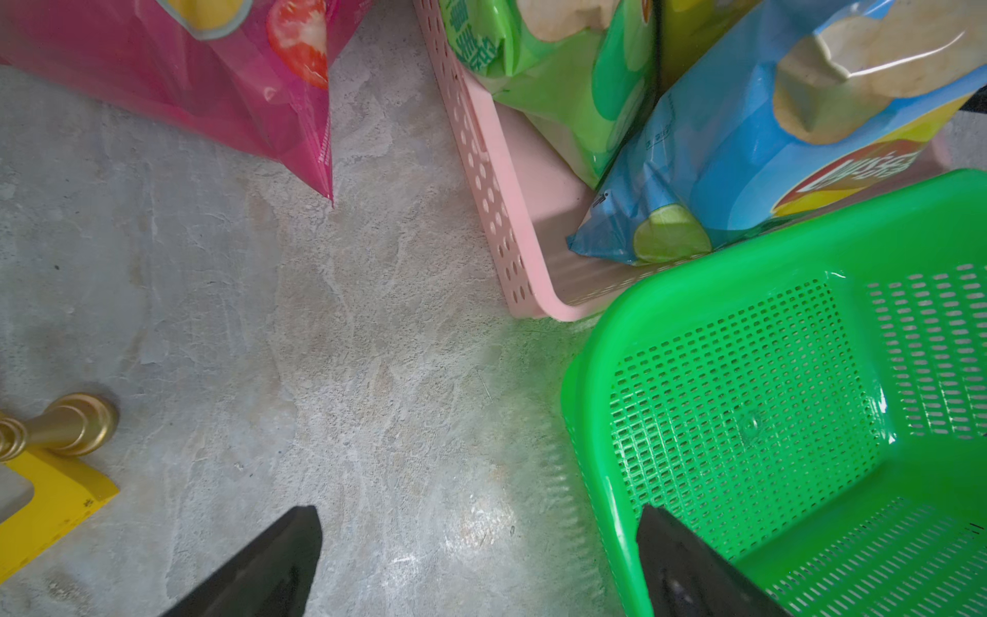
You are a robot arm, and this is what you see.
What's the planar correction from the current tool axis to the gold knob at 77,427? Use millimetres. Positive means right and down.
-202, +34

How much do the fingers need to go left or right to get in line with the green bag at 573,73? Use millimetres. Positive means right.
+39

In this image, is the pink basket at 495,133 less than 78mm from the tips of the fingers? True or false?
False

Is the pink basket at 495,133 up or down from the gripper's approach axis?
up

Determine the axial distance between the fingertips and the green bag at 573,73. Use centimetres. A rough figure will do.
11

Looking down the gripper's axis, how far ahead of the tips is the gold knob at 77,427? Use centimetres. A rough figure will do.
7

